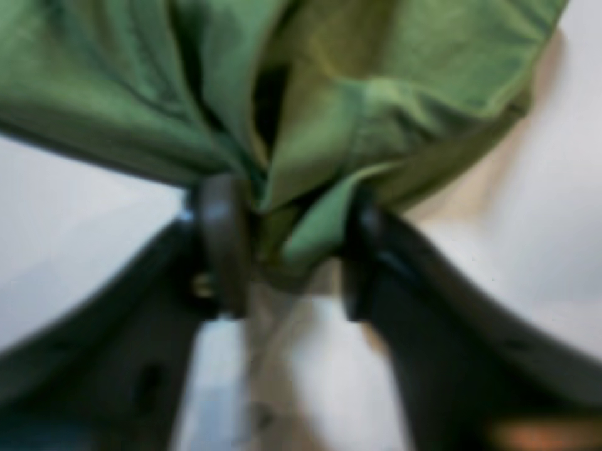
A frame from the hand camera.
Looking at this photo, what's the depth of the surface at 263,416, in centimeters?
12.0 cm
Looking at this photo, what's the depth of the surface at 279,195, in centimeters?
9.9 cm
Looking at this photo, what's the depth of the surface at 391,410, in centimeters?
12.1 cm
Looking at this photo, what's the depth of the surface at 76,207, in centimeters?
11.7 cm
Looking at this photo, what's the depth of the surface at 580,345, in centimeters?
12.4 cm
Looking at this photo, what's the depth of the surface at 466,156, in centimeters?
11.4 cm
